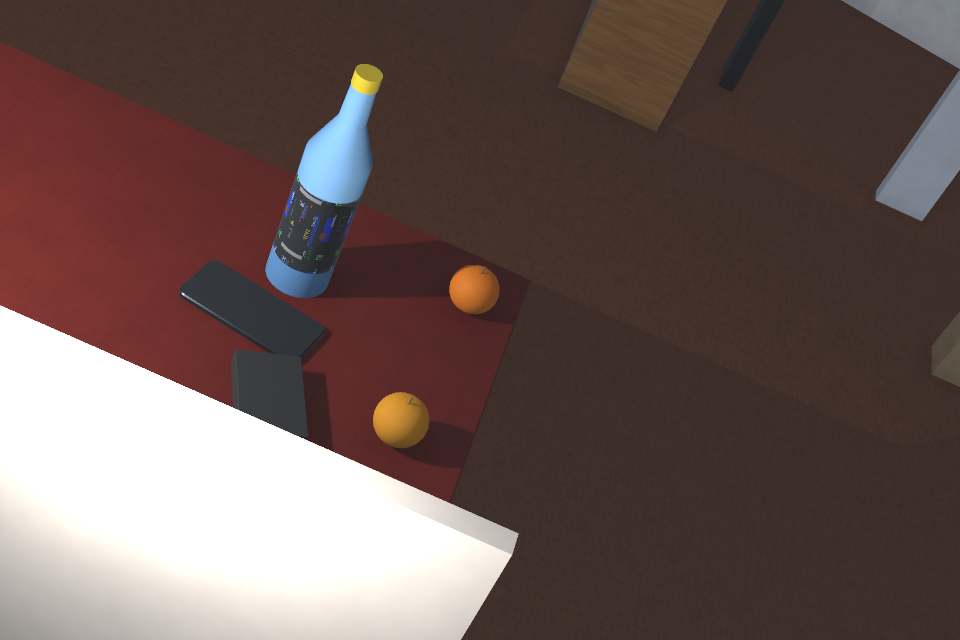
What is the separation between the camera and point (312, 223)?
5.273ft

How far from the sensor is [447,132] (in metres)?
3.296

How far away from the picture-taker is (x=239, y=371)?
1541 mm

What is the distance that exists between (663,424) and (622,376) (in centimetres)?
13.3

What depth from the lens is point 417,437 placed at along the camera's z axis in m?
1.549

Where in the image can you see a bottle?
[325, 194]

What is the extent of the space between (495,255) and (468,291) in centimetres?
132.4

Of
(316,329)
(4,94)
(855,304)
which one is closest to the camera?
(316,329)

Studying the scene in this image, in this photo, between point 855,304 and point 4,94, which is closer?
point 4,94

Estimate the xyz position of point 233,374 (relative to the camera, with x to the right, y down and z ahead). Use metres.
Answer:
(-0.264, 0.058, 1.554)

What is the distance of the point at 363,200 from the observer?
302.5 centimetres

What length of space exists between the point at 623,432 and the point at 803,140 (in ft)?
4.443

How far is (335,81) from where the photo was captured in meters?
3.286

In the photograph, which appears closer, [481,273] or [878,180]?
[481,273]

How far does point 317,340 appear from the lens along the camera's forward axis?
64.49 inches

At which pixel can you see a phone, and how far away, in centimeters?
(251, 310), 163.2 centimeters

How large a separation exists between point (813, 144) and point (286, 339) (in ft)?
8.221

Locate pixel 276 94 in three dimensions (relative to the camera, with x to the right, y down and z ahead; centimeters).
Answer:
(-44.6, -49.4, 317.7)

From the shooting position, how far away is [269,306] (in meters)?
1.646
